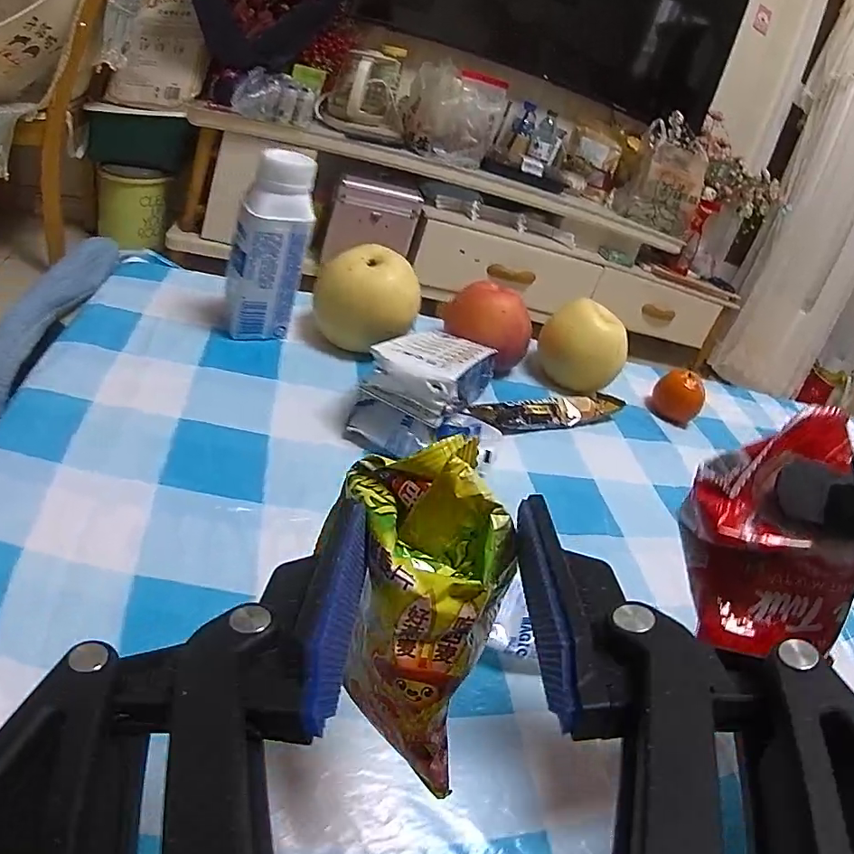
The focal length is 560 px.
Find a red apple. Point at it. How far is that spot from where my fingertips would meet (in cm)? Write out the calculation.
Where the fingertips would meet: at (441, 518), depth: about 13.1 cm
Red apple: at (488, 318), depth: about 43.1 cm
Ahead = object depth - fingertip depth = 43.1 - 13.1 = 30.0 cm
Right of the fingertips: about 3.6 cm
Down from the fingertips: about -7.8 cm
Distance = sqrt(ahead^2 + right^2 + down^2) = sqrt(30.0^2 + 3.6^2 + (-7.8)^2) = 31.2 cm
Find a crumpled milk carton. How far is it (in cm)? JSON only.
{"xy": [429, 372], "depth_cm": 31.1}
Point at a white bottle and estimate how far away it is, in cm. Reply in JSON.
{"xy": [268, 255], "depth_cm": 35.6}
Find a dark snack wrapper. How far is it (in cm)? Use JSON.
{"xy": [547, 413], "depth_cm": 41.6}
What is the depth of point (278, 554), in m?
0.24
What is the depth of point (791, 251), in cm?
162.6
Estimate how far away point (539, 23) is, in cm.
138.5
